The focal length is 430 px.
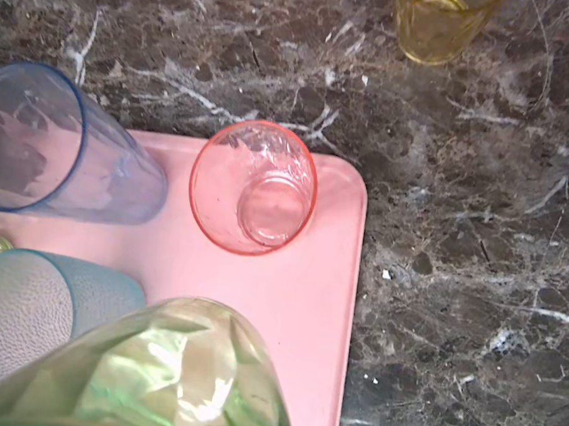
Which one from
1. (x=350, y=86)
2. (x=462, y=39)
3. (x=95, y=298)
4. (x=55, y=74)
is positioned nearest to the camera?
(x=55, y=74)

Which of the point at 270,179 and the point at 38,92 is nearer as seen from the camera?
the point at 38,92

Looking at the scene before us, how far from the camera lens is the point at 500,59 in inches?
14.07

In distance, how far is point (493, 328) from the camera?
0.327 meters

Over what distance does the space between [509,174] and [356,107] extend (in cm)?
13.5

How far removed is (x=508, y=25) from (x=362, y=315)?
0.851 feet

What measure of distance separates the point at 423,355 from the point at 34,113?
31.5 centimetres

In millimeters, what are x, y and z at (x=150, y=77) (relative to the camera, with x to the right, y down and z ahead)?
(-124, -117, 401)

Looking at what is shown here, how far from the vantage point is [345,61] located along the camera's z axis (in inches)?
14.82

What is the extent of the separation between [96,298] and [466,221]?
0.280 m

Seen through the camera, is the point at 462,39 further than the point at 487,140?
No

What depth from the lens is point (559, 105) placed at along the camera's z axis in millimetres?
345

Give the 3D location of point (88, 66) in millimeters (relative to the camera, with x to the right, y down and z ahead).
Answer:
(-185, -129, 411)

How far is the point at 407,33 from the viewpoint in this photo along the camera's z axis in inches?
13.09

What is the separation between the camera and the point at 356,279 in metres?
0.336

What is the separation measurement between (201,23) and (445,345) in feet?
1.111

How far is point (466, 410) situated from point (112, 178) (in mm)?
301

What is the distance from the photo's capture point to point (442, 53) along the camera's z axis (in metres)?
0.337

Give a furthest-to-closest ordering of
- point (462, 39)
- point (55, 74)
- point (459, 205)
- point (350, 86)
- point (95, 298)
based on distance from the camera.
point (350, 86), point (459, 205), point (462, 39), point (95, 298), point (55, 74)

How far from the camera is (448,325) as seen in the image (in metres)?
0.332

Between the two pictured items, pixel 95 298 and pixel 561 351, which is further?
pixel 561 351

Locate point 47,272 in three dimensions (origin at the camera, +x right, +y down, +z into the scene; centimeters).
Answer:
(-14.2, 3.4, 25.8)

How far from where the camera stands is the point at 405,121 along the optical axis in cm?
36.1
